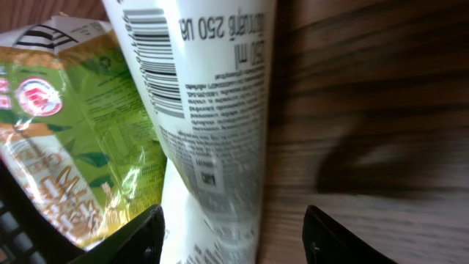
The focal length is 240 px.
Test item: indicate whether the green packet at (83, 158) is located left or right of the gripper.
left
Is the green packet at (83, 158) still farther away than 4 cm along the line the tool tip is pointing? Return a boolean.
false
